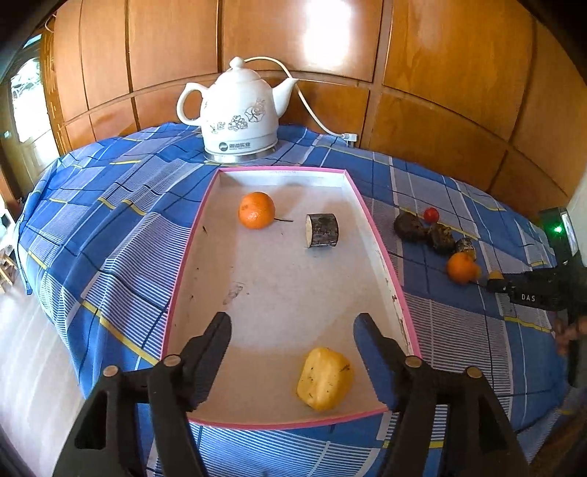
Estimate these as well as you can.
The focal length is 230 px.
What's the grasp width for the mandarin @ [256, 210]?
1.6 inches, roughly.
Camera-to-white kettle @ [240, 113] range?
12.3 inches from the camera.
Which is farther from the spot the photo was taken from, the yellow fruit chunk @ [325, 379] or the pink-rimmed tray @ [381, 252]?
the pink-rimmed tray
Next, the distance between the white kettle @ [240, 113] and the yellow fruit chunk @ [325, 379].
Estimated: 14.9 inches.
